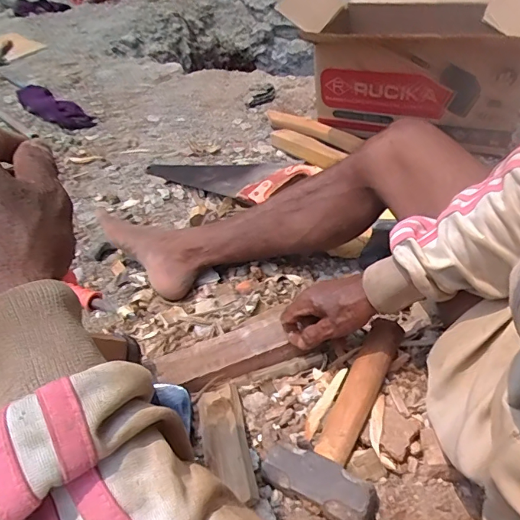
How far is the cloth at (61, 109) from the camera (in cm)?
114.6
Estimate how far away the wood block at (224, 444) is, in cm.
49.0
